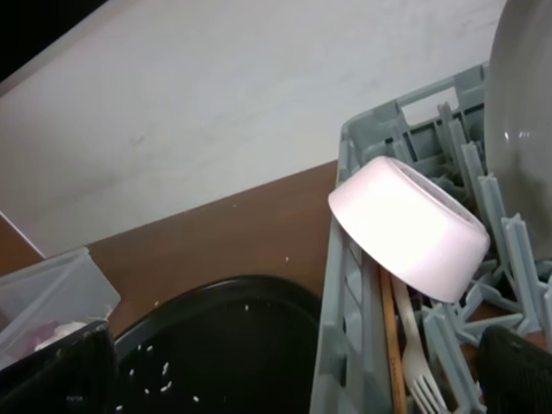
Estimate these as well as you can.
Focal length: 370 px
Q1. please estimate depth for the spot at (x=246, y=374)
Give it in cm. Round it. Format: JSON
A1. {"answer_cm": 34}

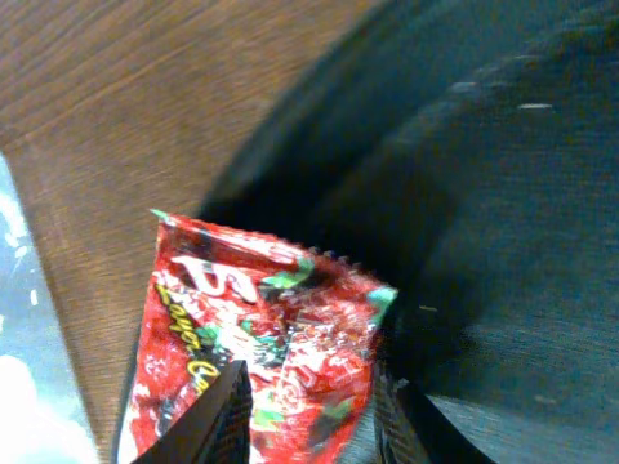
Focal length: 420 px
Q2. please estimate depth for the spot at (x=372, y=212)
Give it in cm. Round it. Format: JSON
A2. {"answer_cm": 10}

